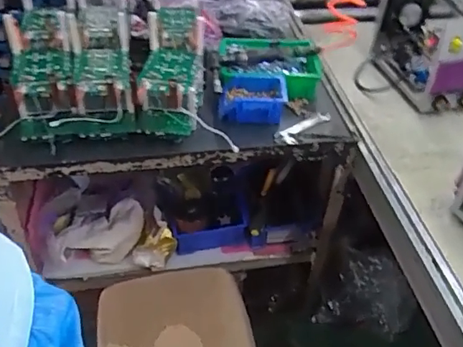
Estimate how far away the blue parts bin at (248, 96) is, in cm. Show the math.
Endpoints: (218, 99), (287, 99)
True size ~ 16.1 cm
Apparent size = 287 - 218 = 69 px
Focal length ~ 490 px
Depth = focal length * true size / apparent size = 490 * 16.1 / 69 = 114.3 cm
